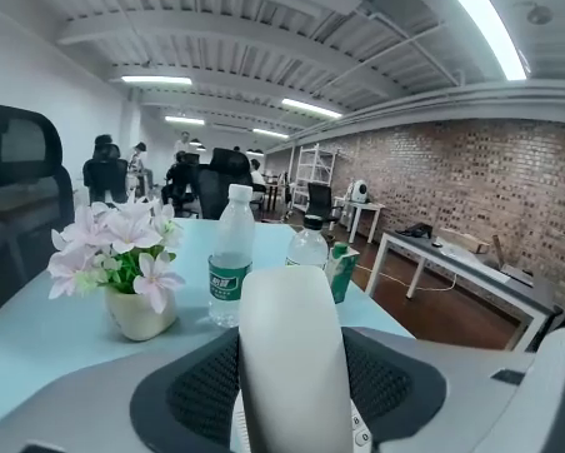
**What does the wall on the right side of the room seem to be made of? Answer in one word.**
Brick

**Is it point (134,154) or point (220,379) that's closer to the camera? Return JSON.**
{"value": "point (220,379)"}

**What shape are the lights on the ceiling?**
Most of them are long, narrow strips.

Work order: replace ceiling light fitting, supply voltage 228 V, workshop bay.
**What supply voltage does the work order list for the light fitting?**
228 V

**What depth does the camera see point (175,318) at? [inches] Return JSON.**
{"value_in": 10.8}

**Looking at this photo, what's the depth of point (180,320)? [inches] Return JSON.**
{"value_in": 10.9}

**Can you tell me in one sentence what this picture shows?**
It shows an office-like room with a pot of pink flowers and plastic bottles on a light blue table, with a white rounded object up close and people and desks in the background.

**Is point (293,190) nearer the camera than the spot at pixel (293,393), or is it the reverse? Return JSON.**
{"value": "spot at pixel (293,393)"}

